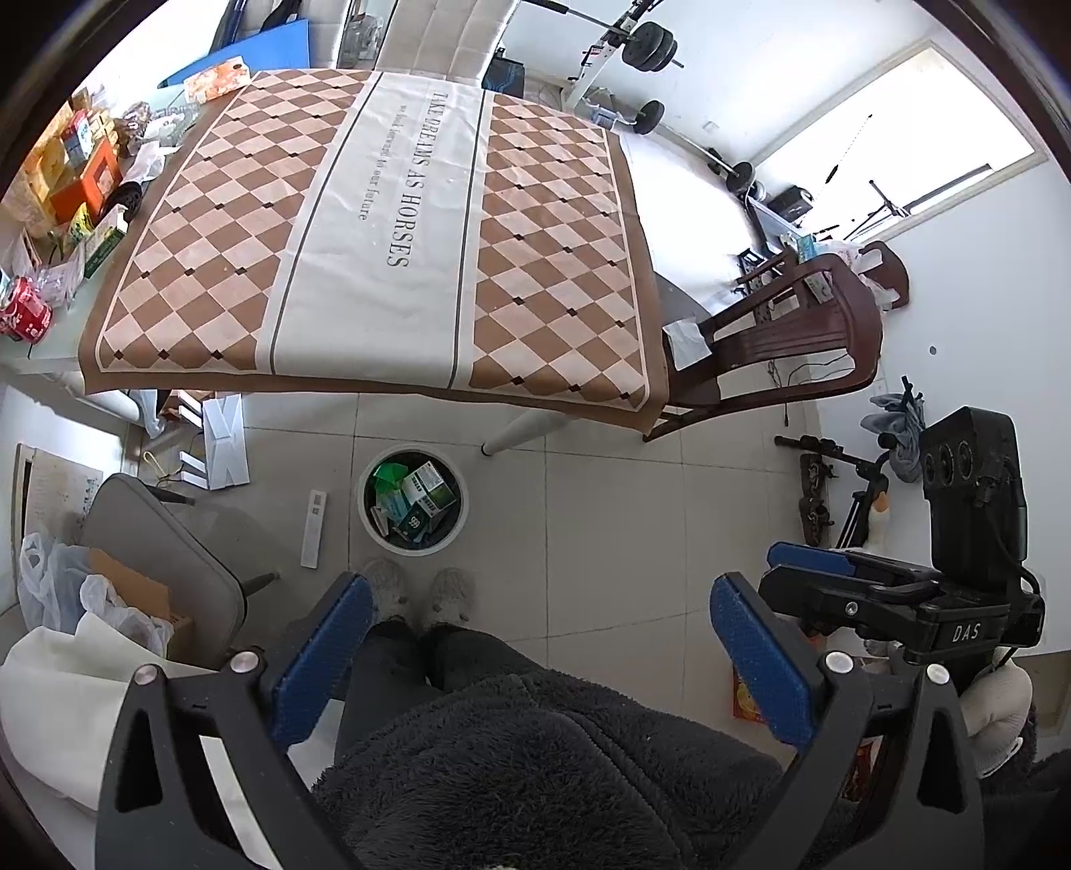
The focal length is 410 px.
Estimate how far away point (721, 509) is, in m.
1.556
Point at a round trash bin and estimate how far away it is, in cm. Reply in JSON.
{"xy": [407, 454], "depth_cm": 87.0}
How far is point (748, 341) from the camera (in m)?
1.044
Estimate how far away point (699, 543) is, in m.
1.478
